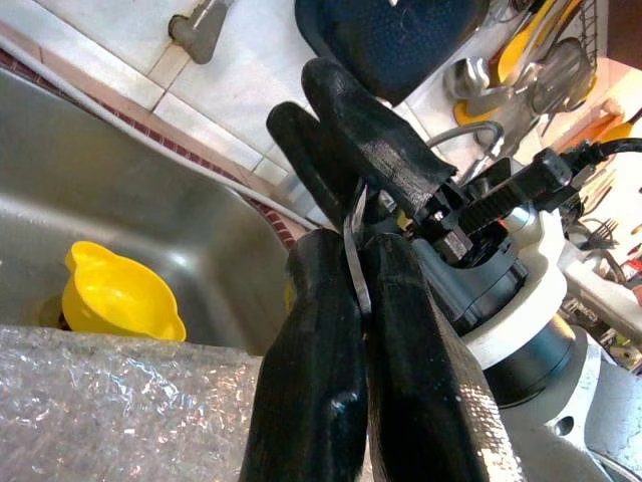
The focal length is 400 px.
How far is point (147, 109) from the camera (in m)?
0.526
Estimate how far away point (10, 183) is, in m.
0.409
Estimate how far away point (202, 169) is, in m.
0.521
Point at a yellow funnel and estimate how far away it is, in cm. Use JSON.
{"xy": [115, 295], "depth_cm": 43.8}
